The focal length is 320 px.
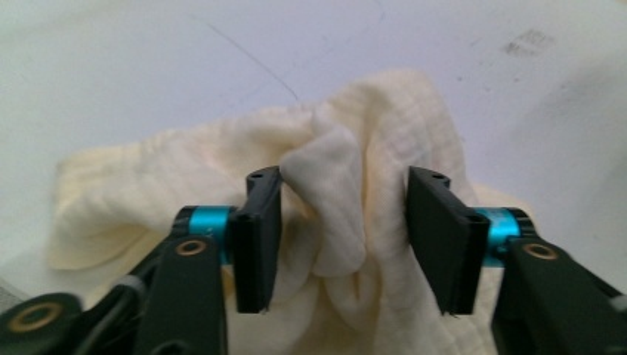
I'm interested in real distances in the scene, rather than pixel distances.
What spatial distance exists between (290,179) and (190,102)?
0.411ft

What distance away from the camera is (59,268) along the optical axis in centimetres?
12.6

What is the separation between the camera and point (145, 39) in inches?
8.77

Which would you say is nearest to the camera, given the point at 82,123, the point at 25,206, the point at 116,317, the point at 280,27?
the point at 116,317

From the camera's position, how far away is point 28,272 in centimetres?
13.2

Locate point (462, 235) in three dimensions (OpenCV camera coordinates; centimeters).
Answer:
(3.2, 1.3, 6.9)

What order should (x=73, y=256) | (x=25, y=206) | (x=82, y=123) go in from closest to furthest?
(x=73, y=256), (x=25, y=206), (x=82, y=123)

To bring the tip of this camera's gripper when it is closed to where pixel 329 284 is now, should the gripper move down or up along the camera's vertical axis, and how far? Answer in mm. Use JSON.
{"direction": "down", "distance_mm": 26}

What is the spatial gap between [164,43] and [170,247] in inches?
7.98

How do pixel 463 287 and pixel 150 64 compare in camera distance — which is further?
pixel 150 64

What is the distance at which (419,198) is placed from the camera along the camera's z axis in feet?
0.30

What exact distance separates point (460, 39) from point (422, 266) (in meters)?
0.23

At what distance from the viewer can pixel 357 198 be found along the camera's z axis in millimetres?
95

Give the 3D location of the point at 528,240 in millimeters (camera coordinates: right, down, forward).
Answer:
(47, 14, 70)

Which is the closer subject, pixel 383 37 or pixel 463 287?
pixel 463 287

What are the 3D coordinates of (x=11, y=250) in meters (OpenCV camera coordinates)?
(-0.130, 0.031, 0.137)

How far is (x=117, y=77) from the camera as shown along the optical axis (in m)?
0.20

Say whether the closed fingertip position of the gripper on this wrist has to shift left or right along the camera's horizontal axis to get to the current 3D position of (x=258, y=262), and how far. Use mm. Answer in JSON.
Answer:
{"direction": "left", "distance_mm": 22}

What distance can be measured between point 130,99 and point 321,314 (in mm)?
168

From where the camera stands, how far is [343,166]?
9.4 cm

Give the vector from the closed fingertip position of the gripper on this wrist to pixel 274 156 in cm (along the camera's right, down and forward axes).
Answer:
(-2.5, -1.6, 1.0)

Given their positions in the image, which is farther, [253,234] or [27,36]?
[27,36]

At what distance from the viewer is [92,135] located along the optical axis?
173 millimetres

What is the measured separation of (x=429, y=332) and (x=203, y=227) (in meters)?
0.07

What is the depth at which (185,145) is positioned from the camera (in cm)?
13.2

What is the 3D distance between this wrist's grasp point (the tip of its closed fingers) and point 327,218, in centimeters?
2.2

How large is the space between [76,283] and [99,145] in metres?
0.08
